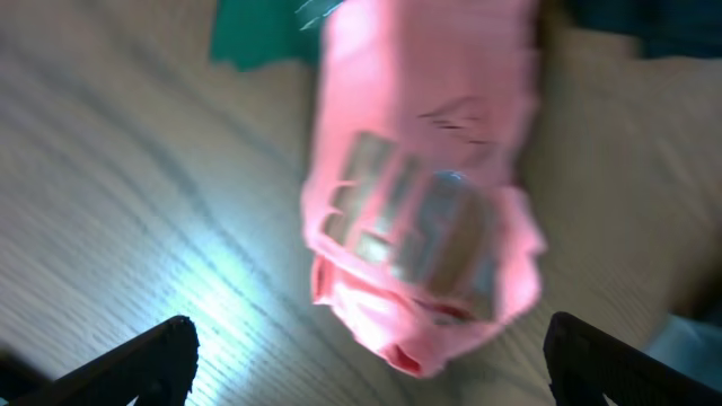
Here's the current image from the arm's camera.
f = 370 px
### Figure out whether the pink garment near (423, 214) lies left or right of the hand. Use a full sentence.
From the hand's current position, the pink garment near (423, 214) is to the right.

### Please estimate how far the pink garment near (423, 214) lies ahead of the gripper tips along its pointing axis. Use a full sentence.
Looking down the gripper's axis, the fingertips are behind the pink garment near (423, 214) by 3.9 inches.

